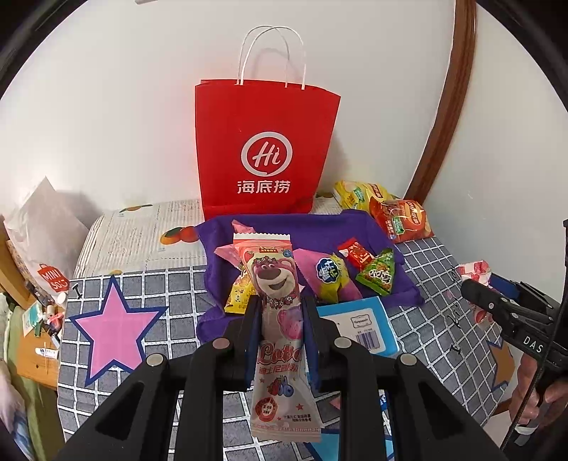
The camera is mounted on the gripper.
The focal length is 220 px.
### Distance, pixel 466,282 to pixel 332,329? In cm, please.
about 15.5cm

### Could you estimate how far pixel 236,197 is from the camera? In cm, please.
about 38.8cm

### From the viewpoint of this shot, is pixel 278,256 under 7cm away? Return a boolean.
false

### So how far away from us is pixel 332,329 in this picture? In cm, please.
about 8.6cm

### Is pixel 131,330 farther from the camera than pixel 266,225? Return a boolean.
false

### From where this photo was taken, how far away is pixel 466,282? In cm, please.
about 14.1cm

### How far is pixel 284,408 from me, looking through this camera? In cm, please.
about 8.0cm

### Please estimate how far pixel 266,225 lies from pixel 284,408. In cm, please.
about 35.1cm

